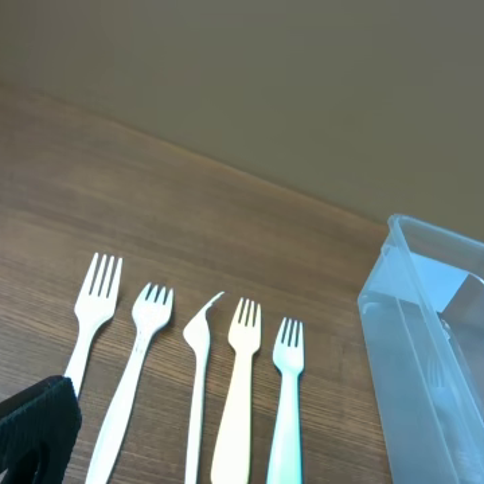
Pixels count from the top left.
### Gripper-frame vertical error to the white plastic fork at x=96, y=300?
Shift 4.2 in down.

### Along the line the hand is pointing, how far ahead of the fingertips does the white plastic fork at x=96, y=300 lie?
Roughly 7.9 in.

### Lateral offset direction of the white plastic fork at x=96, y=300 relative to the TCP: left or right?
It's left for the white plastic fork at x=96, y=300.

